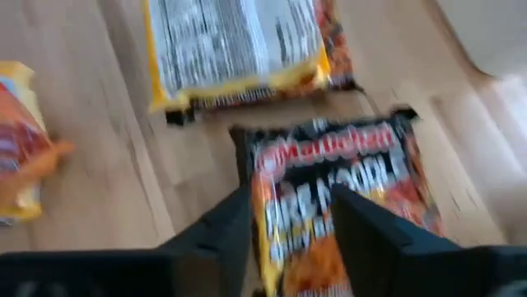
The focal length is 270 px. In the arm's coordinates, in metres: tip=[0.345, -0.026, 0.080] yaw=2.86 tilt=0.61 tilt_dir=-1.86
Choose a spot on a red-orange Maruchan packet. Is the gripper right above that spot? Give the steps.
Red-orange Maruchan packet: at (319, 153)
Spot straight below the gripper: (286, 201)
Gap right in the image ≈ 0.021 m
Gap up in the image ≈ 0.031 m
Image right, in the arm's axes = (cos(yaw), sin(yaw)) = (cos(2.86), sin(2.86)) = (-0.961, 0.278)
Image up, in the arm's axes = (-sin(yaw), cos(yaw)) = (-0.278, -0.961)
Move = gap right × image right + gap up × image up = 0.021 × (-0.961, 0.278) + 0.031 × (-0.278, -0.961) = (-0.029, -0.024) m
Goal = tip + move = (0.345, -0.026) + (-0.029, -0.024) = (0.316, -0.050) m
Length of the move = √((-0.029)² + (-0.024)²) = 0.038 m
Lined up (within 0.02 m)? 0.038 ≥ 0.02, so no
